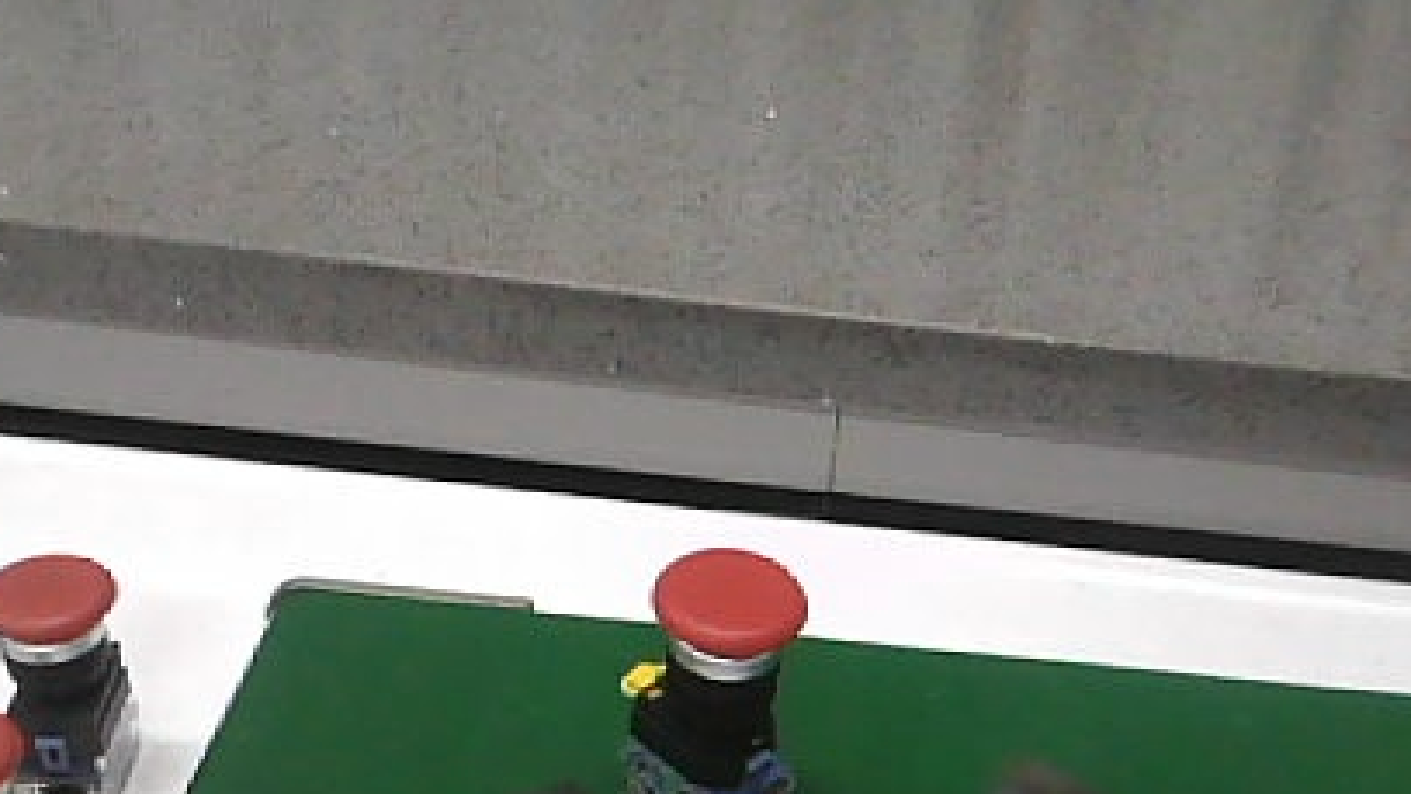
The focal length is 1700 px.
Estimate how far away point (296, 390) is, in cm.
67.8
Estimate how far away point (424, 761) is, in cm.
46.0
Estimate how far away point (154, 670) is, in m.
0.583
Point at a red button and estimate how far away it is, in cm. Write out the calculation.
Position in the image: (729, 601)
Edges: (656, 603), (806, 603)
Size in pixels = 806 - 656 = 150 px
Actual size ≈ 3.5 cm
Distance from the camera = focal length · actual size / size in pixels = 1700 · 3.5 / 150 = 39.7 cm
